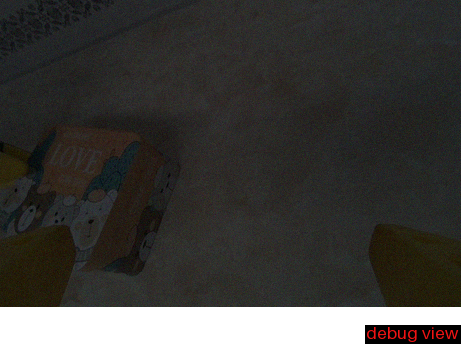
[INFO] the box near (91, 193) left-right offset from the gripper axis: Left 121 mm
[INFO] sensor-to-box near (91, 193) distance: 281 mm
